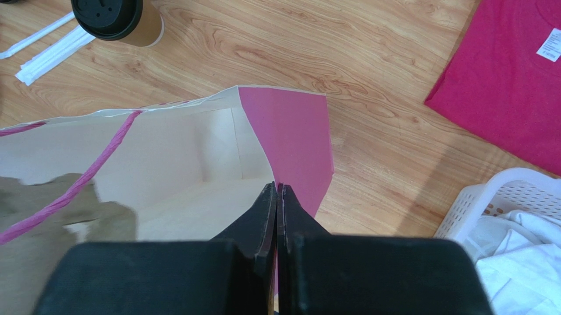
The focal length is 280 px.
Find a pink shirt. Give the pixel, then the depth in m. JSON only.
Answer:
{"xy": [507, 72], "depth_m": 0.377}

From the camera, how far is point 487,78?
38.1cm

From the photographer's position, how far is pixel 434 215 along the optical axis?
0.425 meters

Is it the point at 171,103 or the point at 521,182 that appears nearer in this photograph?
the point at 521,182

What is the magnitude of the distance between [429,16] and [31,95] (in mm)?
641

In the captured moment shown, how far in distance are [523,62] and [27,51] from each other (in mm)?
747

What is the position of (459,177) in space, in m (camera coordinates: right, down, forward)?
(0.272, 0.032, 0.416)

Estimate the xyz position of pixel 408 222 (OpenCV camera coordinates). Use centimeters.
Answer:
(20.1, 10.0, 42.9)

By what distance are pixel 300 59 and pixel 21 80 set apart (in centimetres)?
46.2

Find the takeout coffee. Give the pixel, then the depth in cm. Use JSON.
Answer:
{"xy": [117, 18], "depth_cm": 33.7}

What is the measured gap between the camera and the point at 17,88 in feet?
1.544

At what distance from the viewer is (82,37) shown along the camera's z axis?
0.449 m

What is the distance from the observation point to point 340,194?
43.6cm

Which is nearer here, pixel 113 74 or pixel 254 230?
pixel 254 230

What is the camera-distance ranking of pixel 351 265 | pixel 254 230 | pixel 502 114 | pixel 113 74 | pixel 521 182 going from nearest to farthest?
pixel 351 265
pixel 254 230
pixel 521 182
pixel 502 114
pixel 113 74

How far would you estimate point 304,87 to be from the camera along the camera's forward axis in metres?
0.425

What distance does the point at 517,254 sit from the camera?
1.143 feet

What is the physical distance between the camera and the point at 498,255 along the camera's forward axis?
351mm

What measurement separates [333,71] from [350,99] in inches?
1.98
